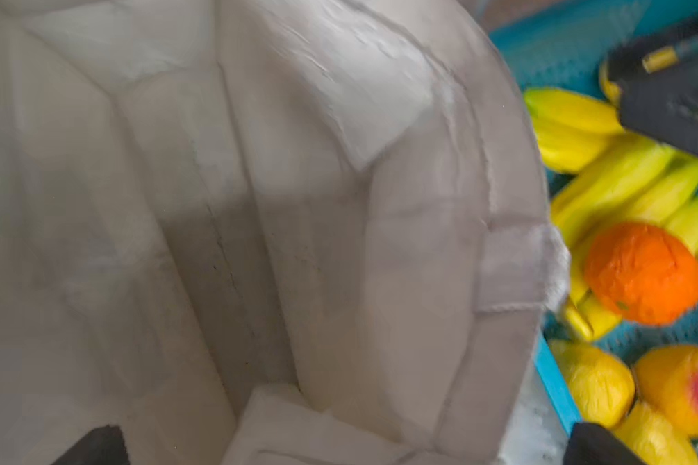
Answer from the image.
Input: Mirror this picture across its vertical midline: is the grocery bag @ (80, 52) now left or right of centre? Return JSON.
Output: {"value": "right"}
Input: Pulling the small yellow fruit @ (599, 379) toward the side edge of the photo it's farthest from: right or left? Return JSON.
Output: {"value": "left"}
